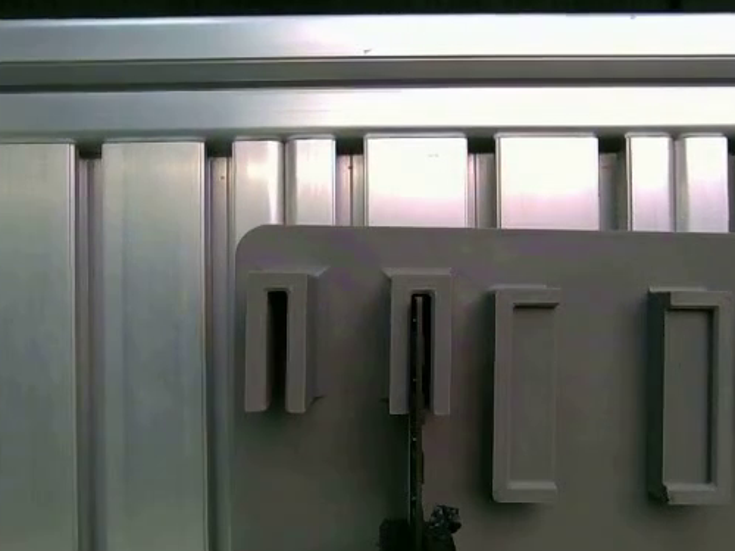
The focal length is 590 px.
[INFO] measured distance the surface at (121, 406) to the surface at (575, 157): 15.6 cm
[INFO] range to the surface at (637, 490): 16.5 cm
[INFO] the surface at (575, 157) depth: 17.6 cm
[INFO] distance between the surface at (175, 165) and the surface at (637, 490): 16.7 cm
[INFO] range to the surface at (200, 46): 17.7 cm
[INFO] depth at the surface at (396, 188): 17.6 cm
